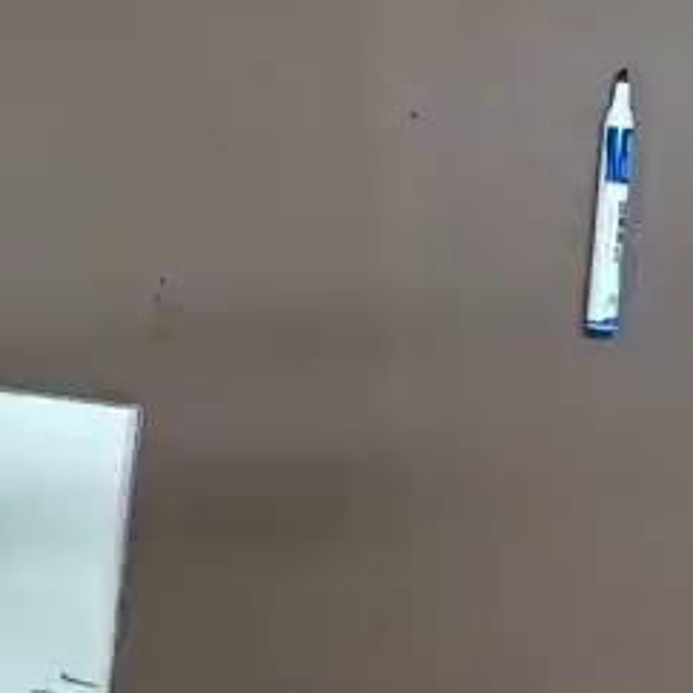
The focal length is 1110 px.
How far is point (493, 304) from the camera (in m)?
0.580
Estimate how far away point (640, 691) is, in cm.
60.3
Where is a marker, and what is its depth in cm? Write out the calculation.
Location: (614, 133)
Endpoints: (600, 337), (624, 69)
Size in the image = √((624 − 600)² + (337 − 69)²) = 269 px
Real size ≈ 13.8 cm
Depth = focal length × real size / size in the image = 1110 × 13.8 / 269 = 56.9 cm
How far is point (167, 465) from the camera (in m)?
0.582
